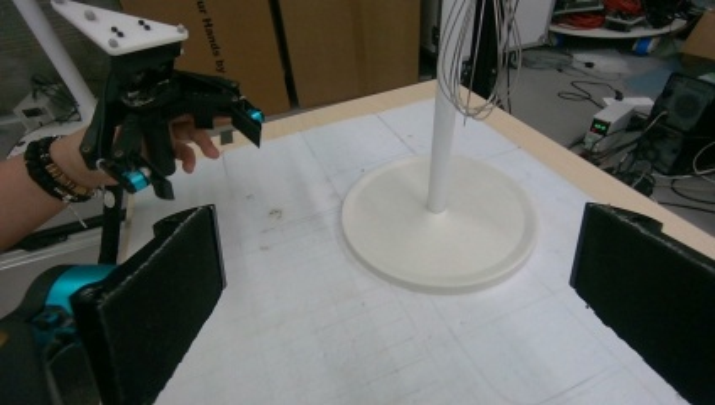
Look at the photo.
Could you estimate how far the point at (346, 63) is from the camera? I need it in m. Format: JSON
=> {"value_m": 1.963}
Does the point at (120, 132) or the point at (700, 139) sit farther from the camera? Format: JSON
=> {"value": "point at (700, 139)"}
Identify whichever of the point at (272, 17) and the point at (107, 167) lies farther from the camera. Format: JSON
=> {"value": "point at (272, 17)"}
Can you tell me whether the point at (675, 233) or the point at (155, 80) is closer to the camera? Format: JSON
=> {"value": "point at (155, 80)"}
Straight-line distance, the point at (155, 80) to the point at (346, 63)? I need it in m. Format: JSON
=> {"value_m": 1.764}
